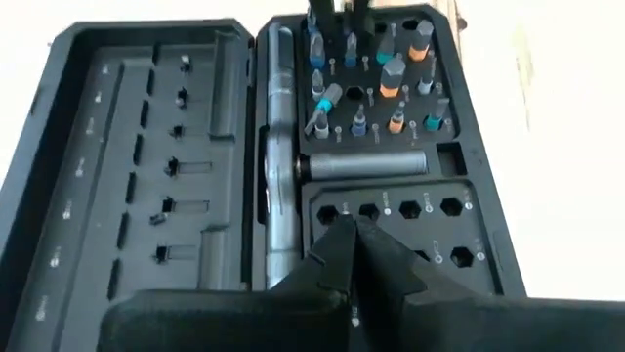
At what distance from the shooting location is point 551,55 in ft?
0.537

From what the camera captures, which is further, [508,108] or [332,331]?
[508,108]

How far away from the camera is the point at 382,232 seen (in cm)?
9.0

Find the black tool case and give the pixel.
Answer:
[264, 155]

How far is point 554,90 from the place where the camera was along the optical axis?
0.155 m

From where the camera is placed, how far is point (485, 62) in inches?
6.47

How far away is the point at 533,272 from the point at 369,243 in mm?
84

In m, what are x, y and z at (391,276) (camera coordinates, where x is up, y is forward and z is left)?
(-0.020, 0.065, -0.016)

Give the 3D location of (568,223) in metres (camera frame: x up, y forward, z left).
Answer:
(-0.018, 0.129, -0.105)

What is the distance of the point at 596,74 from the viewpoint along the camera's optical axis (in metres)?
0.157

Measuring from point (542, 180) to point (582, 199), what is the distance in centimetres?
1.7

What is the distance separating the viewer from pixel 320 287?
6.0 centimetres

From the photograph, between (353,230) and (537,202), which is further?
(537,202)

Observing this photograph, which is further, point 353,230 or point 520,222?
point 520,222

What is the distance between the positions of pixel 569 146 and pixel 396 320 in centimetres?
13.7

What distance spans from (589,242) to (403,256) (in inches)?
4.09

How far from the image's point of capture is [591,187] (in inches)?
5.31

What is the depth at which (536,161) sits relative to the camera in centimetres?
14.1
